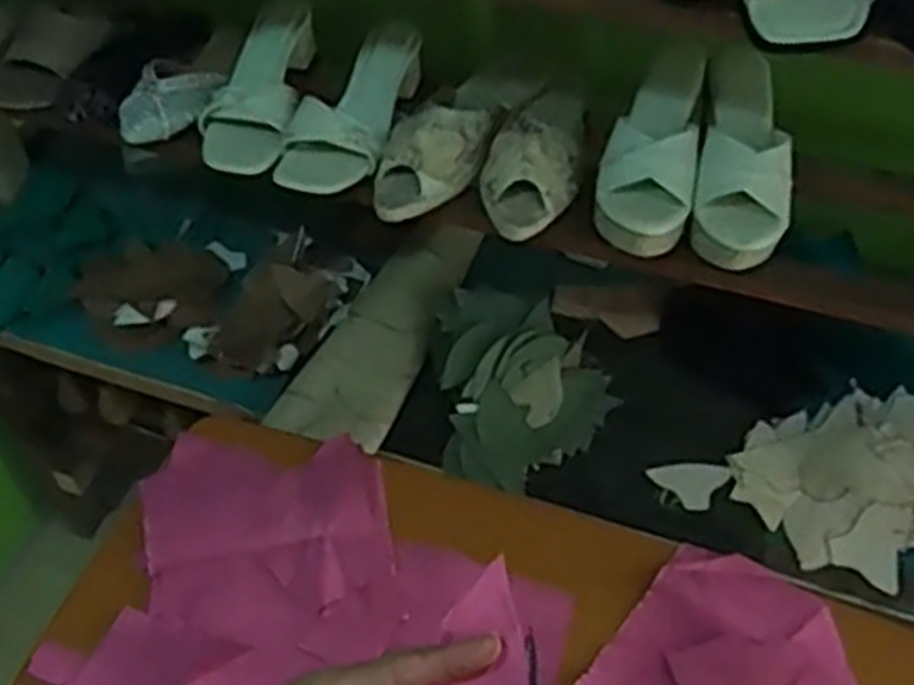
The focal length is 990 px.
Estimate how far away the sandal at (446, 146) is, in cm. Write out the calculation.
Opposite edges: (500, 68), (385, 223)
Actual span ≈ 18.7 cm
Apparent span = √((500 - 385)² + (223 - 68)²) = 193 px
Distance = focal length · actual span / apparent span = 990 · 18.7 / 193 = 95.9 cm
